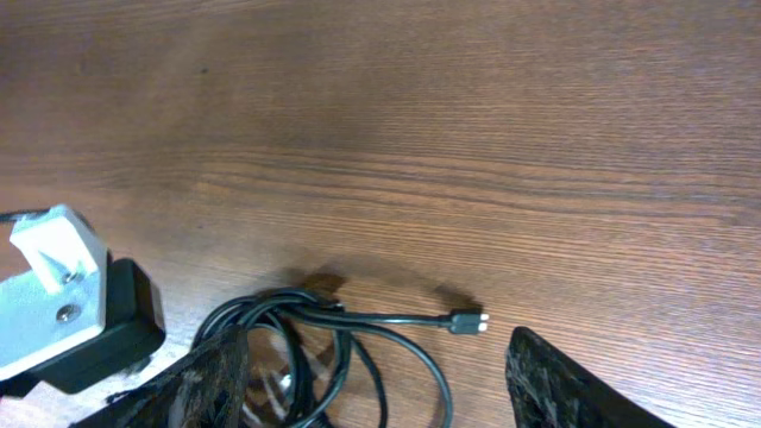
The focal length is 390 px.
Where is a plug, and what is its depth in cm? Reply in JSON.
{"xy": [469, 320], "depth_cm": 24.0}
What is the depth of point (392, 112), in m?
0.287
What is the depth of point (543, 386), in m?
0.074
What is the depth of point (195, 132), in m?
0.351
